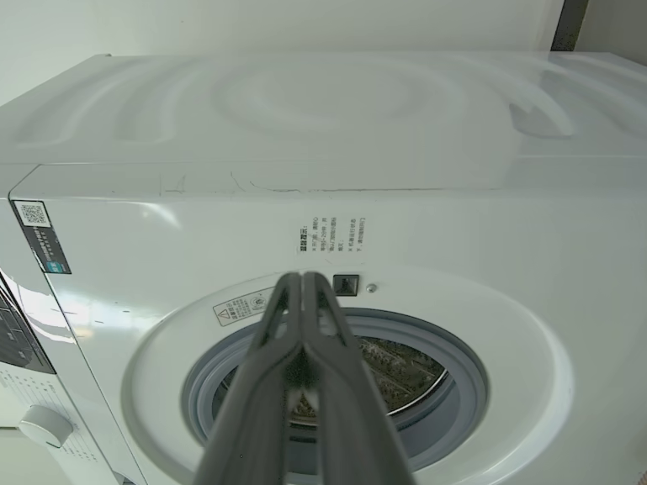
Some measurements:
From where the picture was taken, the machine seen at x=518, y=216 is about 32 centimetres away.
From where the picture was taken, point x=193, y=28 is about 79 centimetres away.
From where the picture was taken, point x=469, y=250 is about 33 centimetres away.
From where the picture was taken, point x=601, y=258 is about 34 centimetres away.
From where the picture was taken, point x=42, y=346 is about 36 centimetres away.
